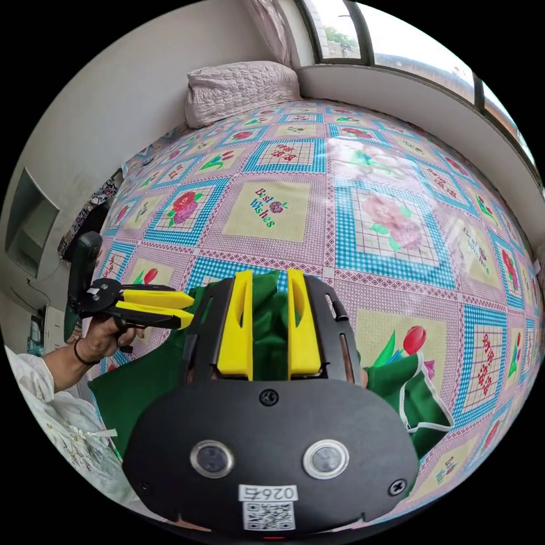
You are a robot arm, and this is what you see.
Point x=347, y=256 farther than point x=310, y=332 by?
(A) 23.1 cm
(B) 16.2 cm
B
Point x=403, y=250 farther than point x=380, y=368 by?
(A) 3.6 cm
(B) 7.4 cm
B
Find the depth of point x=385, y=294.
(A) 68.9 cm
(B) 19.8 cm
(C) 30.0 cm
(D) 45.5 cm
B
depth of point x=359, y=313
(A) 42.7 cm
(B) 19.6 cm
(C) 93.0 cm
B
Quick one: depth of point x=359, y=289?
(A) 20.9 cm
(B) 12.0 cm
(C) 3.9 cm
(D) 6.8 cm
A
Based on this photo, what's the distance between point x=380, y=368 and point x=359, y=313?
(A) 4.4 cm
(B) 14.0 cm
(C) 7.9 cm
(D) 2.5 cm
C
